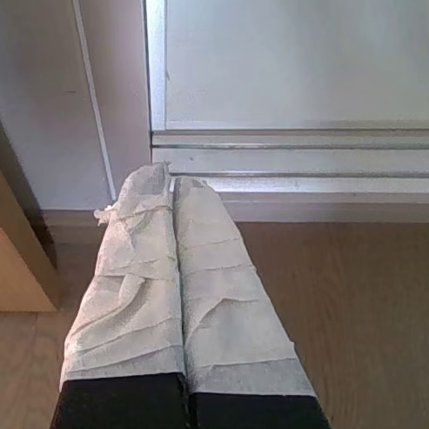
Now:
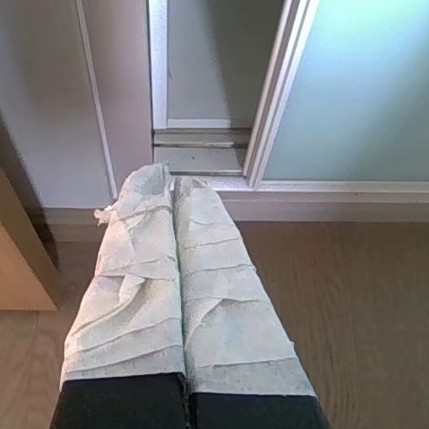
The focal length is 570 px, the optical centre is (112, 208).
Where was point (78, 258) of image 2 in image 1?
[77, 259]
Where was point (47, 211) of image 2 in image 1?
[45, 213]
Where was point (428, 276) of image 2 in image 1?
[426, 276]
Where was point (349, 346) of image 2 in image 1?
[348, 347]
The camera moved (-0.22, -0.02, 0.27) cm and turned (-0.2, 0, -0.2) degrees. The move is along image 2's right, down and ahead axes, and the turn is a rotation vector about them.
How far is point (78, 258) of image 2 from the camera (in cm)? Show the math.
In image 1: (77, 259)
Lens distortion: small
Corrected for the turn = (77, 259) rotated by (0.2, 0, 0.2) degrees = (77, 257)
Shift in x = 77 - 78 = -1 px, too small to triangulate
Estimated depth ≈ 82.5 cm
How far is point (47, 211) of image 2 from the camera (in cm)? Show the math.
In image 1: (45, 213)
Lens distortion: small
Corrected for the turn = (45, 213) rotated by (0.2, 0, 0.2) degrees = (45, 211)
Shift in x = 45 - 47 = -2 px, too small to triangulate
Estimated depth ≈ 77.8 cm
